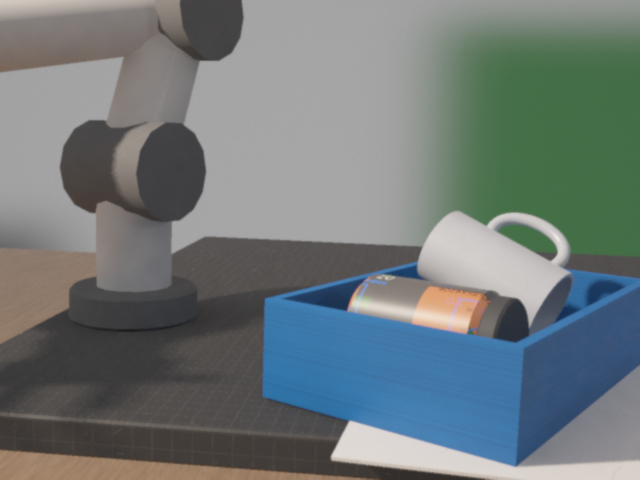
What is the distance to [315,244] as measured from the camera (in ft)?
4.636

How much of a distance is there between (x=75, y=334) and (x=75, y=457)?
1576 millimetres

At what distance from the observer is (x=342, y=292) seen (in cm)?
67.4

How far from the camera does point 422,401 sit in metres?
0.535

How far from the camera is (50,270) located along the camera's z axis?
487.1cm

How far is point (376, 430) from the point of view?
21.83 inches

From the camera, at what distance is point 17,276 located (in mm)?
4659

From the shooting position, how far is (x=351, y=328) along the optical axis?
56.2cm

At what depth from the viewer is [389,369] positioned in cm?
54.7

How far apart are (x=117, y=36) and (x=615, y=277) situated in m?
0.520

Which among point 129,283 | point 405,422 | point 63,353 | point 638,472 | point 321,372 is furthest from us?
point 129,283

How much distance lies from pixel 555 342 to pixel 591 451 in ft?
0.240

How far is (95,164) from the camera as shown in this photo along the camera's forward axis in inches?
31.33

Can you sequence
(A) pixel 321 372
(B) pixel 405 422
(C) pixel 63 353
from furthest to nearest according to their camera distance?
(C) pixel 63 353
(A) pixel 321 372
(B) pixel 405 422

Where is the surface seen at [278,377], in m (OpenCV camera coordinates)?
(-0.031, 0.101, 0.605)

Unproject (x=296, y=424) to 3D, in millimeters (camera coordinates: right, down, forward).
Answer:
(-16, 128, 567)

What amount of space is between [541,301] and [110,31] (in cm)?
47.3

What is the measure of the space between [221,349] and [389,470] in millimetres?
250

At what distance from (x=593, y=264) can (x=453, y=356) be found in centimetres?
85.0

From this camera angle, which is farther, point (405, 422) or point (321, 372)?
point (321, 372)

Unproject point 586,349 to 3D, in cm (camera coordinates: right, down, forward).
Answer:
(19.3, 7.9, 59.5)

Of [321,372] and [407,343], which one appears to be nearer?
[407,343]
